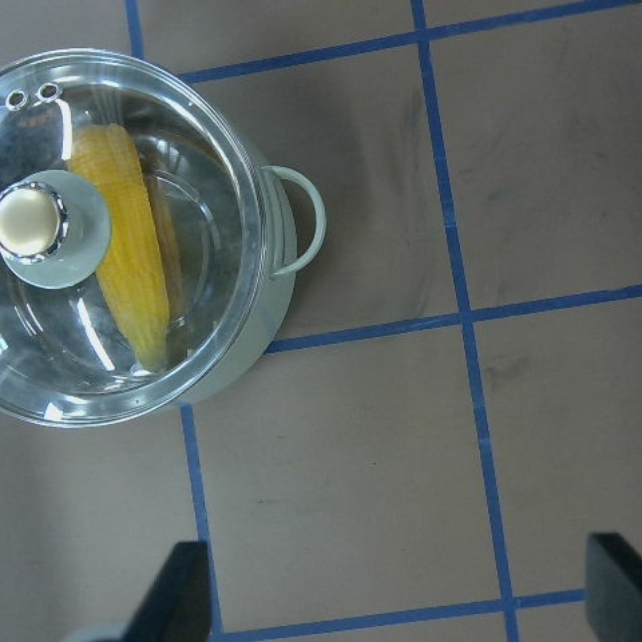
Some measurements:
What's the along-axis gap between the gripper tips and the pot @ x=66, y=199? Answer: Around 20.6 cm forward.
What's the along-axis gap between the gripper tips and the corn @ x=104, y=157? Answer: Around 29.3 cm forward.
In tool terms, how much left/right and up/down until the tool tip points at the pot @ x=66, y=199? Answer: Roughly 17.4 cm to the left and 10.9 cm up.
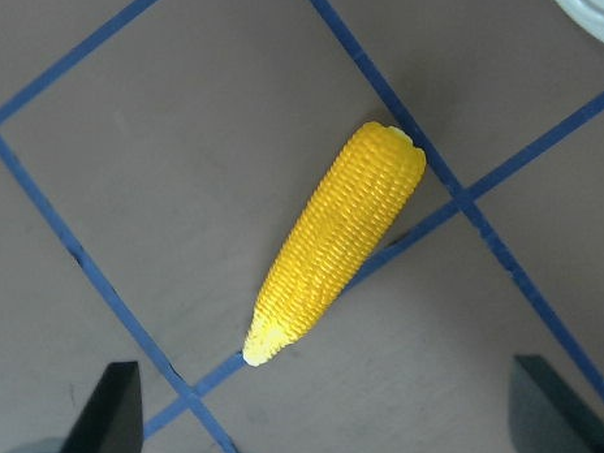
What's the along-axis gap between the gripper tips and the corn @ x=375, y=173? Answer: Around 21.2 cm forward.
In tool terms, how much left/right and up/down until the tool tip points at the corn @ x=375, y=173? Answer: Roughly 5.0 cm to the right and 2.4 cm up.
